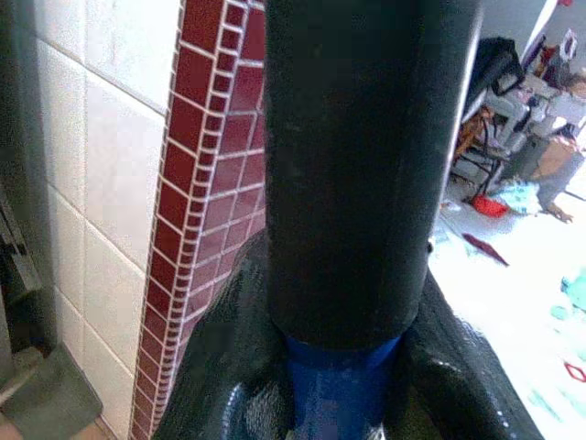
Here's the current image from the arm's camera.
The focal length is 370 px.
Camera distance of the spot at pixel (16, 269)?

I'd say 794 millimeters.

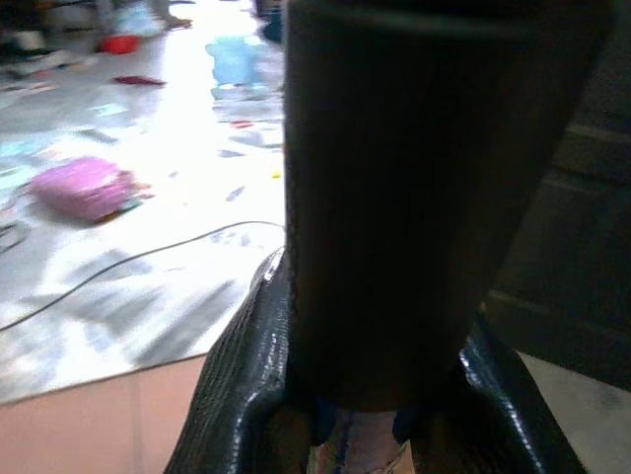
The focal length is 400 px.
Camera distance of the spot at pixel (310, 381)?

I'd say 62 millimeters.

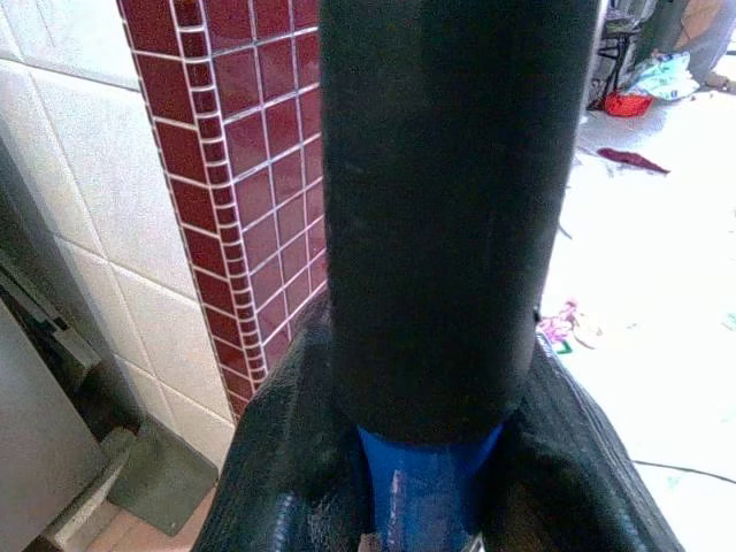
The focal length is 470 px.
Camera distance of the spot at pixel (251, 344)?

I'd say 507 millimeters.

